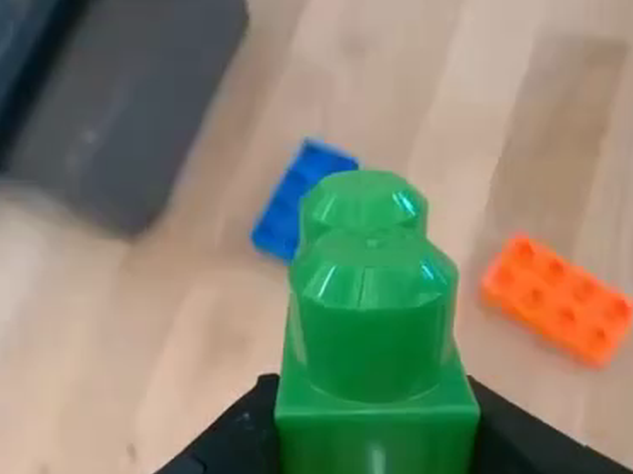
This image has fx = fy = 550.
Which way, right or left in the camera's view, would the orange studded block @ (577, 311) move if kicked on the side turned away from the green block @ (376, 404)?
left
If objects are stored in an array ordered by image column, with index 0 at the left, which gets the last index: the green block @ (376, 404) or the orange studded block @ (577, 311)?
the orange studded block
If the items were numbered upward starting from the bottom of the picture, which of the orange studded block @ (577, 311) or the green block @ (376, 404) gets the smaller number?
the green block
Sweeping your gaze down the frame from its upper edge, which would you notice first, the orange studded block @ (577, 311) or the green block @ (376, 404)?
the orange studded block
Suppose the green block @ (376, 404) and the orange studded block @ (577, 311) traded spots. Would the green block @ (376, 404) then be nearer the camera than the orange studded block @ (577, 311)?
no
